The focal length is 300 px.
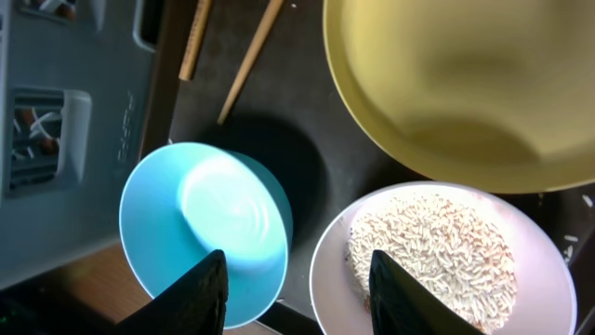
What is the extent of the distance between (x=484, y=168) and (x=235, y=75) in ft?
0.548

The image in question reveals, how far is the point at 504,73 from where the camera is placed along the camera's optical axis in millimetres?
164

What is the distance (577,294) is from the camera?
17.1cm

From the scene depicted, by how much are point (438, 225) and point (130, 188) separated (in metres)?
0.194

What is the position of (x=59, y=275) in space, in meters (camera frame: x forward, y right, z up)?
(0.304, -0.240, -0.112)

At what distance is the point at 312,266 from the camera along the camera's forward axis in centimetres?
16.7

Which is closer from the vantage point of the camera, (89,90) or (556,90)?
(556,90)

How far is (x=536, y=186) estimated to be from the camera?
0.153m

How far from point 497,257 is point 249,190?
0.158 m

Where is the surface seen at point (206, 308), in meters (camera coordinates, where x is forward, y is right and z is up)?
(0.086, -0.025, -0.041)

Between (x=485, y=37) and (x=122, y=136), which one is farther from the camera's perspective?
(x=122, y=136)

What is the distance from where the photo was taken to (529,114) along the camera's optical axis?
0.164m

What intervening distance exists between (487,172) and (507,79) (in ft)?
0.171

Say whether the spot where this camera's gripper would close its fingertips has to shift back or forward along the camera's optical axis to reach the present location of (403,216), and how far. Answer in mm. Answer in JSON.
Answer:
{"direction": "forward", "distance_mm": 81}

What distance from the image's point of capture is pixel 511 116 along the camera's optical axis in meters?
0.166

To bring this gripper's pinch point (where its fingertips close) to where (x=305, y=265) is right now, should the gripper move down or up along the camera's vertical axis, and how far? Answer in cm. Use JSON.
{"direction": "down", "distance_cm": 3.7}

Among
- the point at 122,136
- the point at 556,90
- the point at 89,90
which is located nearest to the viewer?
the point at 556,90

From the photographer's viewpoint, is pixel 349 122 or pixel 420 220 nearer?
pixel 420 220

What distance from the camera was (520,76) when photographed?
0.533ft

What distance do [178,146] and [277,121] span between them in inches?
2.60

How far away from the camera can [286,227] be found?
18.4cm

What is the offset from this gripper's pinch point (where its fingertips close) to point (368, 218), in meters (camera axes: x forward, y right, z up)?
(0.088, 0.045, 0.003)

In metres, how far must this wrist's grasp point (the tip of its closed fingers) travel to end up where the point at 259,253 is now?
0.132

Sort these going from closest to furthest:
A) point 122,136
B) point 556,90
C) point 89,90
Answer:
point 556,90
point 89,90
point 122,136

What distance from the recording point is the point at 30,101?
158 mm

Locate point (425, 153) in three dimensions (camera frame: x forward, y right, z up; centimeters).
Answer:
(17.6, 7.6, 0.7)
